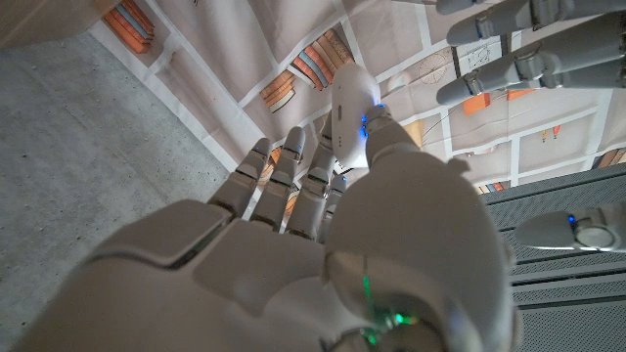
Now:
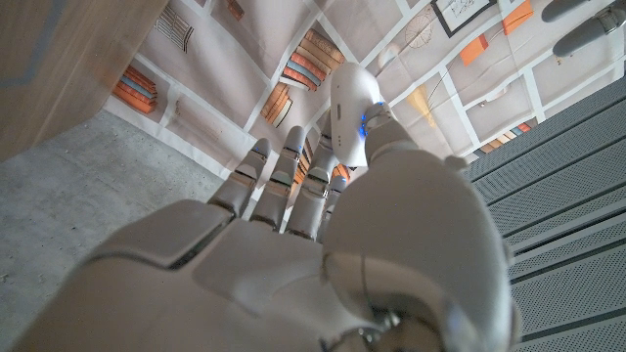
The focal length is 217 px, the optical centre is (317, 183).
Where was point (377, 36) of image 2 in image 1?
[393, 59]
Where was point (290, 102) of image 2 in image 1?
[292, 92]
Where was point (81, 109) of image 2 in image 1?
[61, 25]
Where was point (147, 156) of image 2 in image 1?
[127, 99]
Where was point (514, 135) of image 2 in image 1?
[487, 190]
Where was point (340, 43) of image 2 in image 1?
[357, 53]
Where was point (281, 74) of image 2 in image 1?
[290, 63]
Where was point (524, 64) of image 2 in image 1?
[515, 131]
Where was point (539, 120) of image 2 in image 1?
[512, 184]
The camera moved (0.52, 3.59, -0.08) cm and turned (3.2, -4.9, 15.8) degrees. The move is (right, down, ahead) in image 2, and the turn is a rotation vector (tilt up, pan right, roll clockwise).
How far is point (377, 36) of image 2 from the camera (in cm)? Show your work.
Match in image 1: (393, 59)
Lens distortion: small, but non-square pixels can throw off triangulation
Depth ≈ 52.1 cm
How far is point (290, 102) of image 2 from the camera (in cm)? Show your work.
Match in image 1: (292, 92)
Lens distortion: small, but non-square pixels can throw off triangulation
Depth ≈ 62.0 cm
